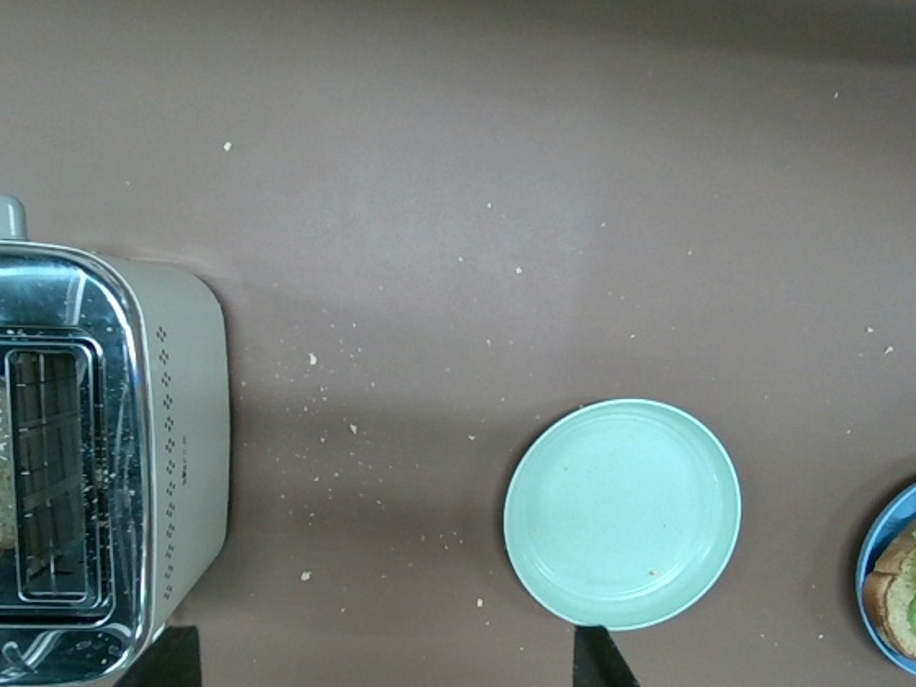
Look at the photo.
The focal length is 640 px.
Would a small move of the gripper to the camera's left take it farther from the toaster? no
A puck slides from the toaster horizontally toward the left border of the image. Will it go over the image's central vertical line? no
